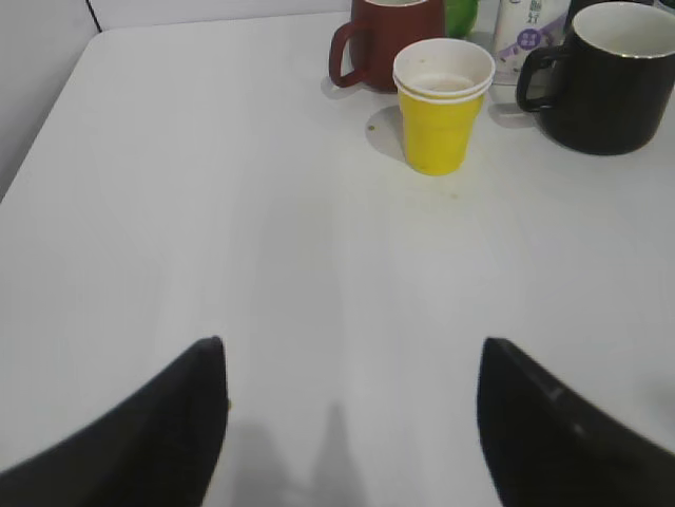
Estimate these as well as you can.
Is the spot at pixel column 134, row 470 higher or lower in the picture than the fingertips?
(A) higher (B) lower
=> B
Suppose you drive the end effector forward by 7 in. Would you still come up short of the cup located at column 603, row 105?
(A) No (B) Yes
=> B
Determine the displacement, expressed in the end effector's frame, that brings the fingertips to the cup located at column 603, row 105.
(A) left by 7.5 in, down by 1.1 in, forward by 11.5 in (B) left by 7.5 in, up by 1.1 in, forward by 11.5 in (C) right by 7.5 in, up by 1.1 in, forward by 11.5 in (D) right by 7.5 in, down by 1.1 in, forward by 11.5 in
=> C
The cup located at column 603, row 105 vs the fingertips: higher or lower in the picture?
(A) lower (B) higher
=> B
